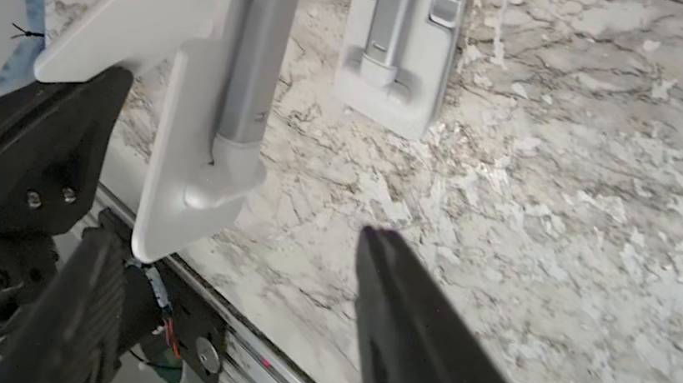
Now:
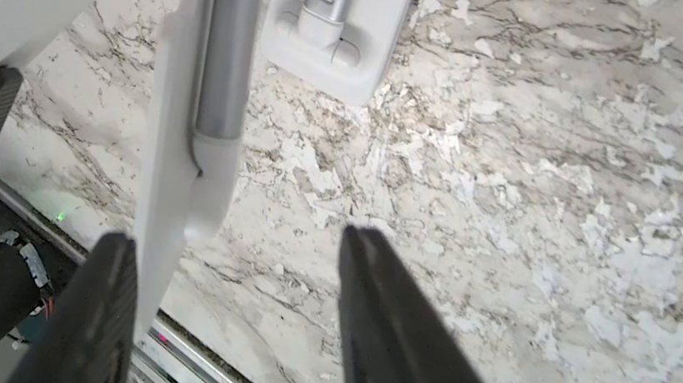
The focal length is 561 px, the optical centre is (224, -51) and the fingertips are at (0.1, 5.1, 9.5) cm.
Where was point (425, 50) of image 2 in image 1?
[472, 92]
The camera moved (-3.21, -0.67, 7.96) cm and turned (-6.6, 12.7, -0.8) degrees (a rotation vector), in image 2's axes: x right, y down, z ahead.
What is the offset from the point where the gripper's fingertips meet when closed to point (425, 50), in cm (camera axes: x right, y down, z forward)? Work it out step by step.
In image 1: (472, 92)
Lens distortion: small
With the camera's turn undone = (472, 92) rotated by (6.6, -12.7, 0.8) degrees = (329, 20)
Disparity in x = 329 − 425 = -96 px
Pixels from centre = 329 − 224 = 105 px
Depth = (focal length × move right − pixels from centre × move ahead) ÷ disparity = (561 × (-3.21) − 105 × 7.96) ÷ (-96) = (-1800.81 − 835.8) ÷ (-96) = -2636.61 ÷ (-96) = 27.5 cm
Right of the camera ≈ 9.9 cm
Down from the camera ≈ 4.6 cm
From the fingertips = (right, down, depth) − fingertips = (9.9, 4.6, 27.5) − (0.1, 5.1, 9.5) = (9.8, -0.5, 18.0) cm
Between the fingers? no
